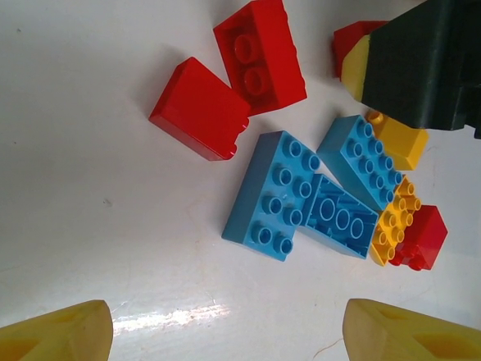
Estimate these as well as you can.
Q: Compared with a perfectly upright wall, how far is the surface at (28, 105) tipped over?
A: 90°
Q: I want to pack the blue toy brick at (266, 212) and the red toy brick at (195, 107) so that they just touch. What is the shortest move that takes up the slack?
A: 1.7 centimetres
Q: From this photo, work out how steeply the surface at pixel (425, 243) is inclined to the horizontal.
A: 2°
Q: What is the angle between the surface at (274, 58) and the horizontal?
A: 2°
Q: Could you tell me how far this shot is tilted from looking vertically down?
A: 36°
